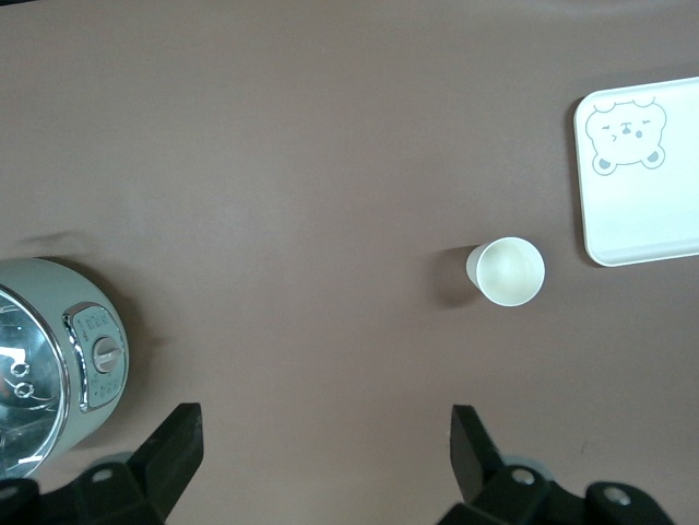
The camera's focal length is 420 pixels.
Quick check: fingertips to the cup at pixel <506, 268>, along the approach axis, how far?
38.6cm

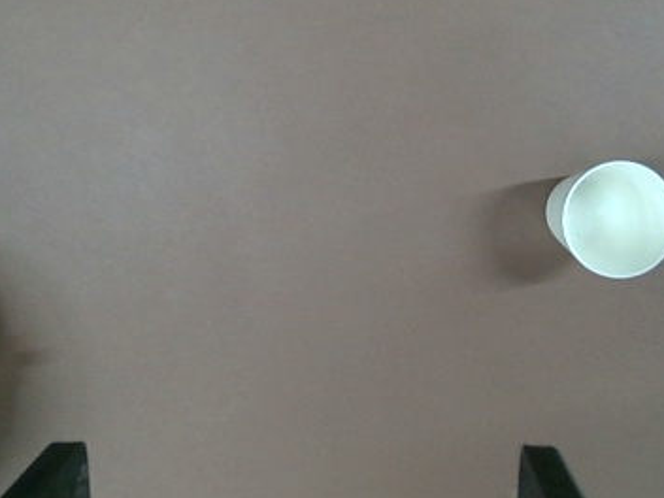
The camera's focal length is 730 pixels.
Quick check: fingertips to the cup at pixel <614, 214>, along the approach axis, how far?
39.6cm

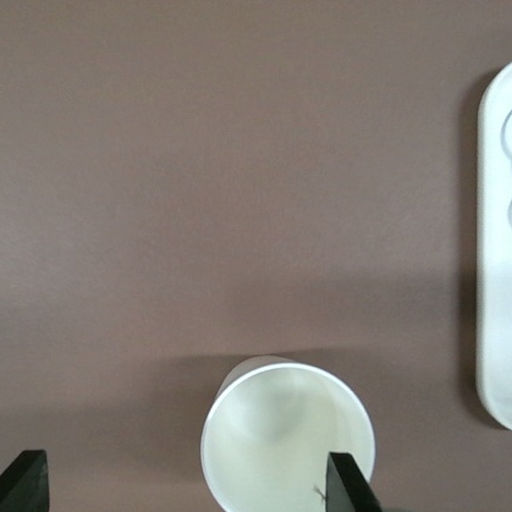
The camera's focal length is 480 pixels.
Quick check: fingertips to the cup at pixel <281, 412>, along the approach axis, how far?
12.0cm

